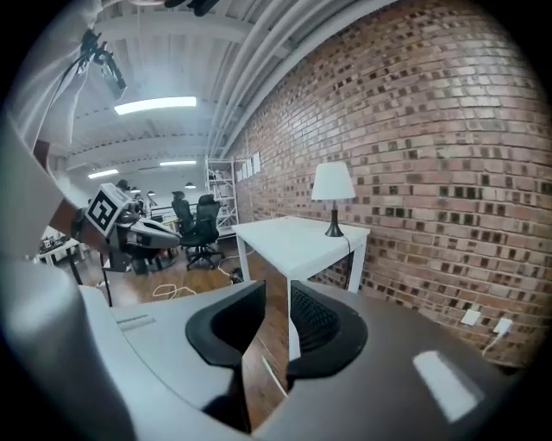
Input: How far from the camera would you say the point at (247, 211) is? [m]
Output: 2.42
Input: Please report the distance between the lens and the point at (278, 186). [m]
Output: 1.45
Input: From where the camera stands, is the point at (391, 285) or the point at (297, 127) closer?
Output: point at (391, 285)
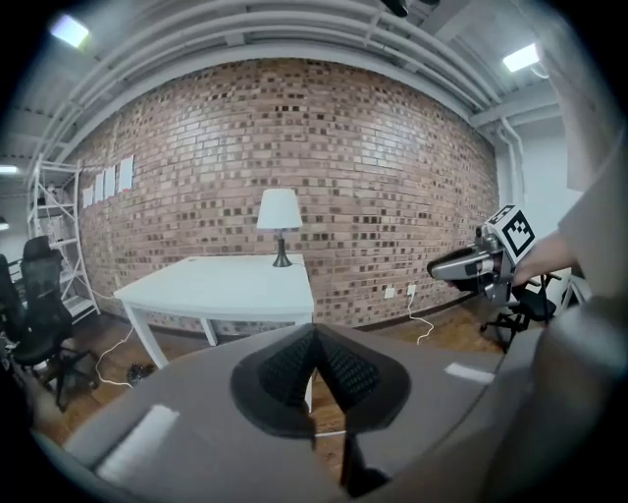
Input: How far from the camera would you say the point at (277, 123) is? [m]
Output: 0.79
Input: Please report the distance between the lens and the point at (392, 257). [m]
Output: 1.10
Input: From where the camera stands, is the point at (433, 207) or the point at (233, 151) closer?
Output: point at (233, 151)
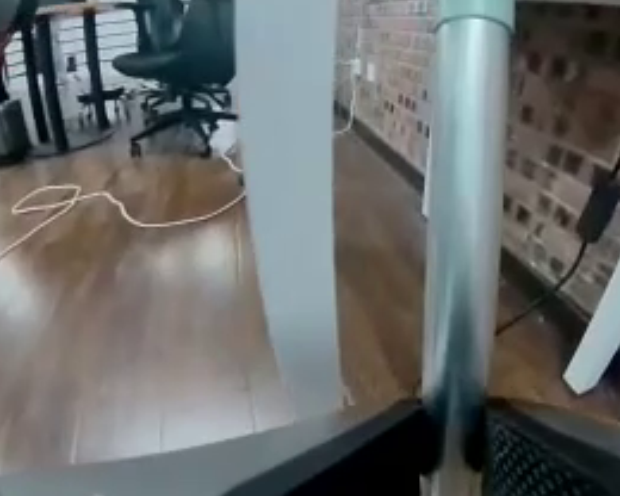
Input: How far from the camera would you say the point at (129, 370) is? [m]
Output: 0.74
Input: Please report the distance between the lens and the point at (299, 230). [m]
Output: 0.23
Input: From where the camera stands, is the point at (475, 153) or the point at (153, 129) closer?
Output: point at (475, 153)
